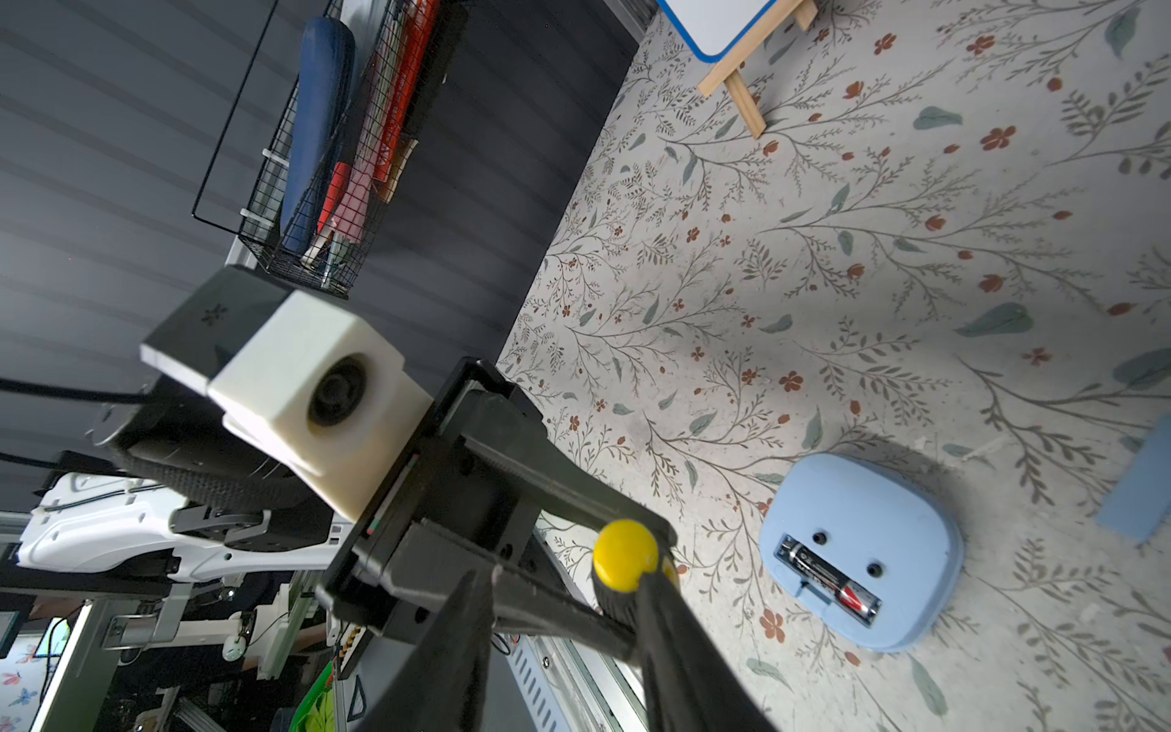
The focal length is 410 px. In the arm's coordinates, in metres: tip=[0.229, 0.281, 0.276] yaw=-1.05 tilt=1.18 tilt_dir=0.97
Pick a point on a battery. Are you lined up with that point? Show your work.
Battery: pixel (829, 580)
Going straight down, the gripper lands at: (621, 595)
Offset right in the picture ≈ -0.018 m, after correcting for the viewing angle (in raw pixels, the point is right of the landing spot)
Offset up in the picture ≈ 0.014 m
Picture right, in the arm's axes = (cos(yaw), sin(yaw)) = (cos(-1.05), sin(-1.05)) = (0.498, -0.867)
Picture up, in the arm's axes = (-sin(yaw), cos(yaw)) = (0.867, 0.498)
Move = offset right * picture right + offset up * picture up = -0.018 * (0.498, -0.867) + 0.014 * (0.867, 0.498) = (0.003, 0.023) m
Target = tip + move = (0.229, 0.281) + (0.003, 0.023) = (0.232, 0.304) m
Length of the move = sqrt(0.003^2 + 0.023^2) = 0.023 m
Lined up (within 0.02 m)? 0.023 >= 0.02, so no
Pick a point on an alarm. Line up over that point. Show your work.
Alarm: pixel (887, 507)
Going straight down, the gripper lands at: (621, 595)
Offset right in the picture ≈ 0.024 m
Offset up in the picture ≈ 0.046 m
Picture right, in the arm's axes = (cos(yaw), sin(yaw)) = (cos(-1.05), sin(-1.05)) = (0.498, -0.867)
Picture up, in the arm's axes = (-sin(yaw), cos(yaw)) = (0.867, 0.498)
Move = offset right * picture right + offset up * picture up = 0.024 * (0.498, -0.867) + 0.046 * (0.867, 0.498) = (0.052, 0.002) m
Target = tip + move = (0.229, 0.281) + (0.052, 0.002) = (0.281, 0.283) m
Length of the move = sqrt(0.052^2 + 0.002^2) = 0.052 m
Lined up before the move (within 0.02 m)? 0.052 >= 0.02, so no
